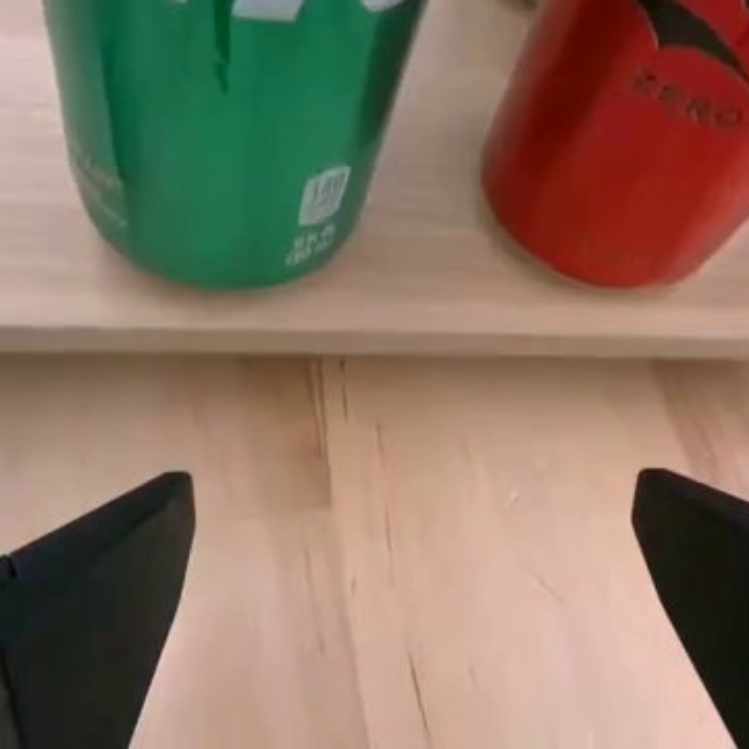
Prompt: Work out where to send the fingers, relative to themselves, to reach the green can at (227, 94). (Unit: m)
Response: 0.031 left, 0.060 up, 0.019 forward

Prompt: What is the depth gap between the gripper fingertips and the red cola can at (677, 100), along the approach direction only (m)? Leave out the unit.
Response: 0.033

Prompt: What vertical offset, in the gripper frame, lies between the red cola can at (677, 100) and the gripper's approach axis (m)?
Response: 0.060 up

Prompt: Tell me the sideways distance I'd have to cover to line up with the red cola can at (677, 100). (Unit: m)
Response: 0.046 right

